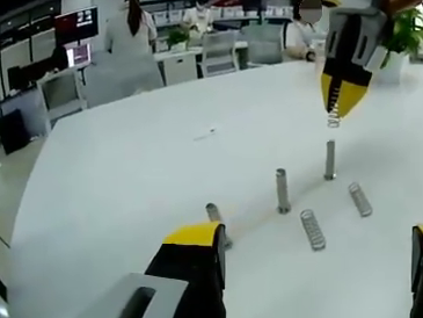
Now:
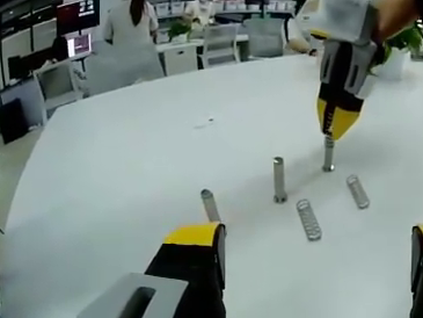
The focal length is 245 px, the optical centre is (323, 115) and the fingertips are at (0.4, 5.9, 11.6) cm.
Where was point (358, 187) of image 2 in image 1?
[360, 195]
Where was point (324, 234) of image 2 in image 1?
[328, 243]
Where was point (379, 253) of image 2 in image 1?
[382, 260]
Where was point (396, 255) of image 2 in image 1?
[399, 260]
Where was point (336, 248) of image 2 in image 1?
[339, 257]
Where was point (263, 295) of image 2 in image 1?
[269, 304]
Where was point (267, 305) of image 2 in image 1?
[272, 314]
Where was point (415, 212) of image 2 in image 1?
[417, 216]
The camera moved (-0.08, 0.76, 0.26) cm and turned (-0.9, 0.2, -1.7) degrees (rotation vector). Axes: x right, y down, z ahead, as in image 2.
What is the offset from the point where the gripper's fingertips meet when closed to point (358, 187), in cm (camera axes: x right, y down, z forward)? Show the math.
Match in image 1: (360, 195)
Lens distortion: small
Without the rotation = (360, 195) rotated by (0.9, -0.2, 1.7) degrees = (357, 192)
Shift in y = 192 - 187 = 5 px, too small to triangulate
Depth ~ 29.9 cm
Right of the camera ~ 4.5 cm
Down from the camera ~ 9.1 cm
Offset = (right, down, depth) - fingertips = (4.5, 9.1, 29.9) - (0.4, 5.9, 11.6) = (4.1, 3.2, 18.3) cm
Would closing now pinch that exact spot? no
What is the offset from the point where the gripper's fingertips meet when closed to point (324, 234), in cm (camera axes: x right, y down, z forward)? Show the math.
Match in image 1: (328, 243)
Lens distortion: too large to triangulate
Depth ~ 23.4 cm
Right of the camera ~ 0.1 cm
Down from the camera ~ 12.3 cm
Offset = (right, down, depth) - fingertips = (0.1, 12.3, 23.4) - (0.4, 5.9, 11.6) = (-0.3, 6.4, 11.8) cm
Would closing now pinch that exact spot? no
